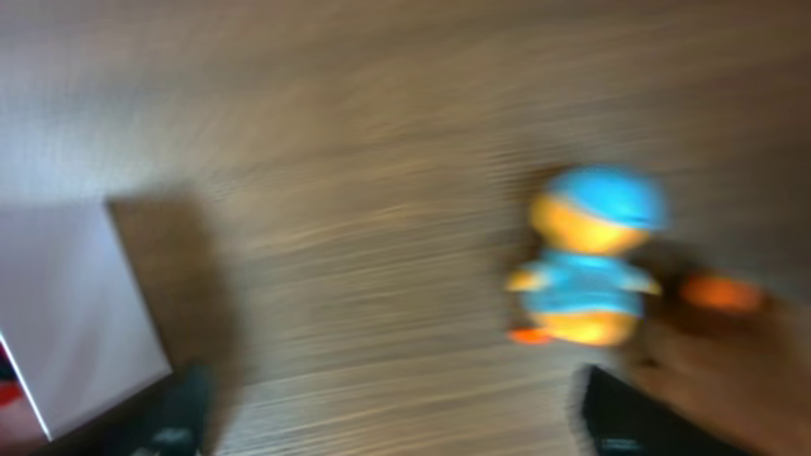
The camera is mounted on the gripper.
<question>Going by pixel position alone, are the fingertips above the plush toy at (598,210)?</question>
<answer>No.</answer>
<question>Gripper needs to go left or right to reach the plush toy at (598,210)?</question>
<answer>Right for the plush toy at (598,210).</answer>
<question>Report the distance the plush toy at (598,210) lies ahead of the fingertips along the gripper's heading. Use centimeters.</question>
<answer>Roughly 12.9 centimeters ahead of the tips.</answer>
